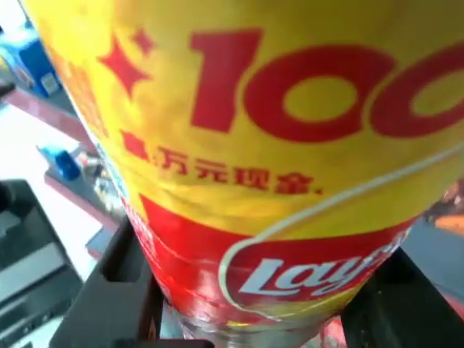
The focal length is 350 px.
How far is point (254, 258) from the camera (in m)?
0.06
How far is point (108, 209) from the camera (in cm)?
93.0
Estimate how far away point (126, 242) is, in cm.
9.6
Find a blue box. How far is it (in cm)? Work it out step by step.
Position in the image: (18, 43)
Edges: (12, 31), (44, 96)
Apparent size = √((44 − 12)² + (96 − 31)²) = 72 px
Physical size ≈ 12.3 cm
Distance = focal length × physical size / apparent size = 350 × 12.3 / 72 = 59.8 cm
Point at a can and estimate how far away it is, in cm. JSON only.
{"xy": [289, 117], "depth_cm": 3.8}
